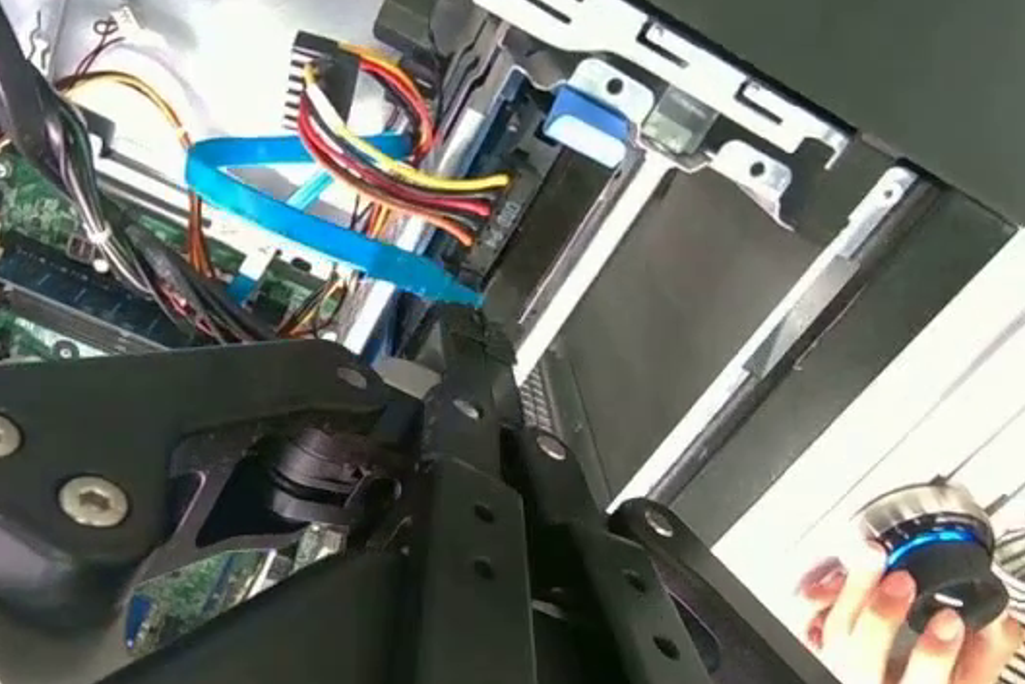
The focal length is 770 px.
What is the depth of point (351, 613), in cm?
7.8
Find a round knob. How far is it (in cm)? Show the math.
Pixel: (925, 528)
Opposite edges: (908, 487), (972, 628)
Apparent size = √((972 - 908)² + (628 - 487)²) = 155 px
Physical size ≈ 7.5 cm
Distance from the camera = focal length · physical size / apparent size = 770 · 7.5 / 155 = 37.3 cm
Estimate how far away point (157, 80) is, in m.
0.301
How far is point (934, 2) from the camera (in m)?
0.130
